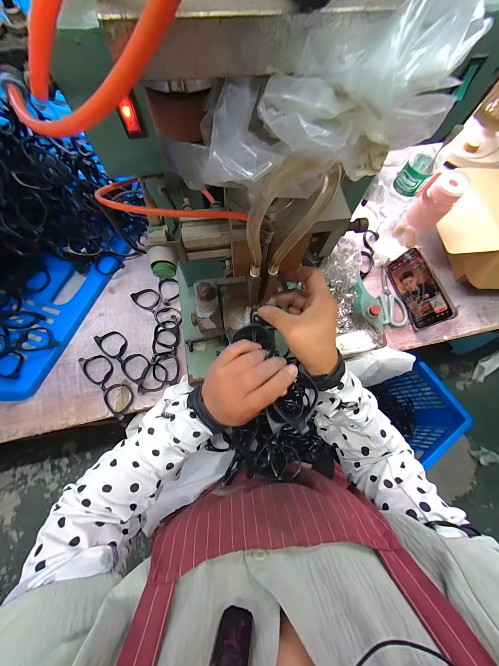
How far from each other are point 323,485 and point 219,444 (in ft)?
0.834

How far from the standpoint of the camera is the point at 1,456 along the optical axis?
3.358 ft

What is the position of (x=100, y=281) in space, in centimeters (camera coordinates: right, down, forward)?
(-31.8, -11.0, 49.3)

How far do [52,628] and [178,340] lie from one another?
359 mm

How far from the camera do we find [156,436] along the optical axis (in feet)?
0.899

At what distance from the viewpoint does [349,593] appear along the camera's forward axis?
17.7cm

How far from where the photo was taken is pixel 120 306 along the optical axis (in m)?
0.490

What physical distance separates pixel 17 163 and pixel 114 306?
30.2cm

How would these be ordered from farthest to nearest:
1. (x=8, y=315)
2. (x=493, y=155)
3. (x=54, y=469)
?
(x=54, y=469), (x=493, y=155), (x=8, y=315)

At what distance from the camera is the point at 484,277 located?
1.638ft

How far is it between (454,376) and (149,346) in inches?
61.76

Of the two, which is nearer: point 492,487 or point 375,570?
point 375,570

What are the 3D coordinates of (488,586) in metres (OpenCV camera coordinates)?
(0.170, 0.180, 0.164)

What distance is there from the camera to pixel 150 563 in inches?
8.25

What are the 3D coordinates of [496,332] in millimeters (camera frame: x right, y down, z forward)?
(1135, -2, 1060)

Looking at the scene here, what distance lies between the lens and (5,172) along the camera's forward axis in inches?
15.20

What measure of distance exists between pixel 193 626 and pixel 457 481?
4.748ft

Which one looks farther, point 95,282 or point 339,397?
point 95,282

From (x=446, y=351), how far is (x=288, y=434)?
1.398 meters

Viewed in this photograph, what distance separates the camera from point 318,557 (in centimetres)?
20.5

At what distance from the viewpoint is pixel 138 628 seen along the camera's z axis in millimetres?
165

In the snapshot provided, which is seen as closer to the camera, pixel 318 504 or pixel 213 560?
pixel 213 560

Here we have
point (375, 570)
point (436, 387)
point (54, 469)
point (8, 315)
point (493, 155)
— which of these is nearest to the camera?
point (375, 570)
